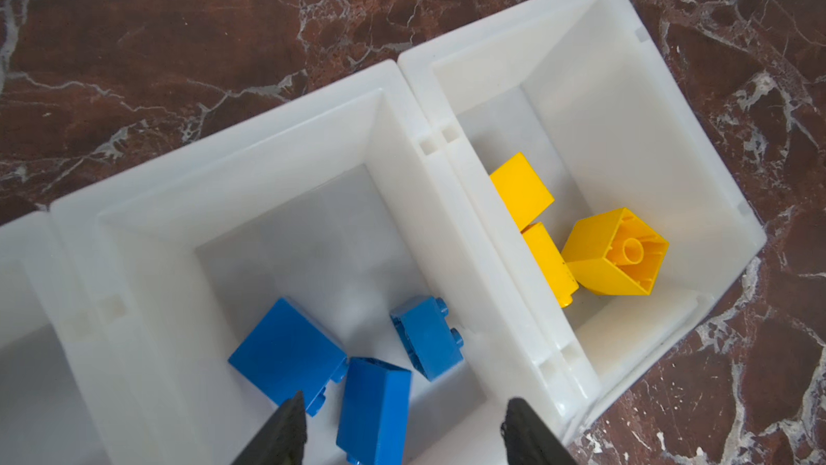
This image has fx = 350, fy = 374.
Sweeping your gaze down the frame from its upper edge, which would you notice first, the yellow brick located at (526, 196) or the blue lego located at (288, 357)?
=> the yellow brick
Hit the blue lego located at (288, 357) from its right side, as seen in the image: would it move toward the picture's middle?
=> no
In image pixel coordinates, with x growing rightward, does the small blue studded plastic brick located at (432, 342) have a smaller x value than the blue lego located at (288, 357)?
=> no
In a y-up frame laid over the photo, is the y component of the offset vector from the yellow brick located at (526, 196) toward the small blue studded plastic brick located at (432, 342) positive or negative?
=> negative
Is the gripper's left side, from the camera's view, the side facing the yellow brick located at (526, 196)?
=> no
